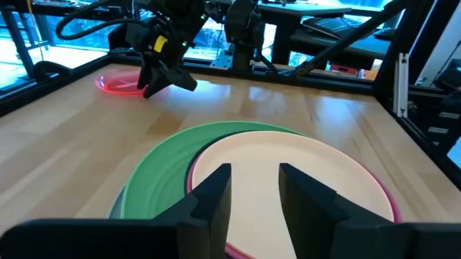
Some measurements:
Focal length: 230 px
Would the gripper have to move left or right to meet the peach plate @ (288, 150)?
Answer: right
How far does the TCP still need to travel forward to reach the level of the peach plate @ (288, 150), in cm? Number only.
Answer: 17.2
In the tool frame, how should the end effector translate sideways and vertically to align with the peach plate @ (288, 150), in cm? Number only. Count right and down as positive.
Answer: 5.9, 6.7
